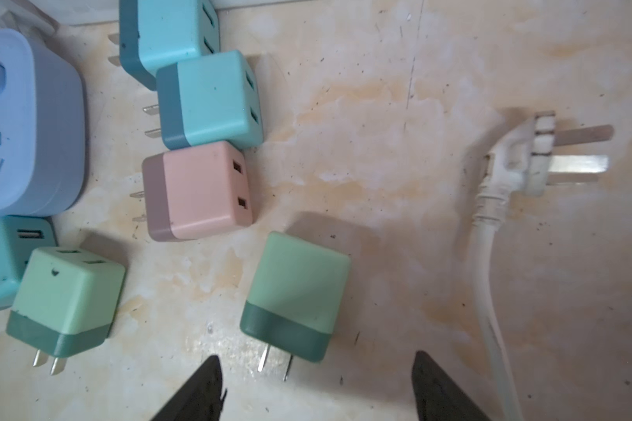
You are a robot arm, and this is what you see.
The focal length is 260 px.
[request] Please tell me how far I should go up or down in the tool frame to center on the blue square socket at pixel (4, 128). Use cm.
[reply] 6.7 cm up
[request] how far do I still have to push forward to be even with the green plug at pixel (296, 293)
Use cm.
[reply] 2.8 cm
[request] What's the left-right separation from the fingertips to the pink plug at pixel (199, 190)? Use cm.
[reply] 5.4 cm to the left
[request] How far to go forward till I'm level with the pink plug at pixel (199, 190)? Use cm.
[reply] 5.8 cm
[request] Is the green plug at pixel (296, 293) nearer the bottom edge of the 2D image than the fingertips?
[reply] no
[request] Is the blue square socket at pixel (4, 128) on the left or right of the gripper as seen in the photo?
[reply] left
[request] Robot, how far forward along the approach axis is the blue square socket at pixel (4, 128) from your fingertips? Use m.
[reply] 0.086 m
